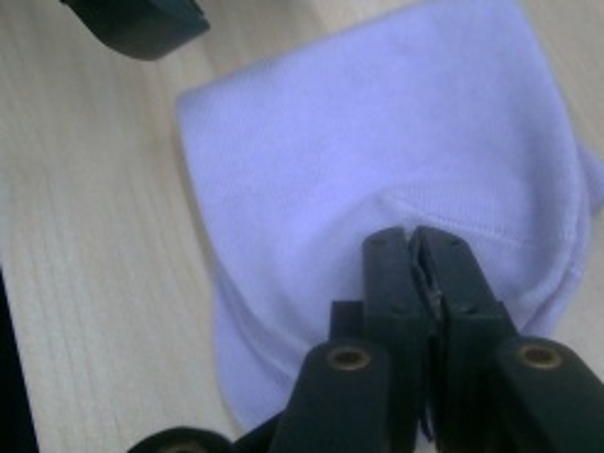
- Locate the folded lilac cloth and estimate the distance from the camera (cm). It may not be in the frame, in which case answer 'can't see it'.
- [382, 162], 11 centimeters
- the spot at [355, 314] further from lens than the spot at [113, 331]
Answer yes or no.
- No.
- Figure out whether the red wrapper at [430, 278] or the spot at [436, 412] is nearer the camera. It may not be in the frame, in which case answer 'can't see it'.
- can't see it
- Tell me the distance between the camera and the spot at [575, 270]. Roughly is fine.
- 10 centimeters.
